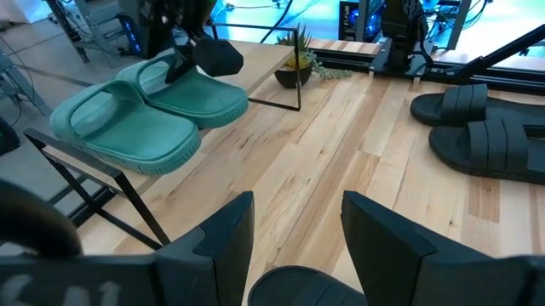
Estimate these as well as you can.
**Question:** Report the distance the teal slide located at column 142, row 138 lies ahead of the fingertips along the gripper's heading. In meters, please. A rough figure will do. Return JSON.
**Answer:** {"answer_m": 0.21}

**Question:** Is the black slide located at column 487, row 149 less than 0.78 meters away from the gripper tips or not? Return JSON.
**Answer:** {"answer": true}

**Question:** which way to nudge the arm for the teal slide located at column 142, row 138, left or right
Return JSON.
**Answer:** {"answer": "left"}

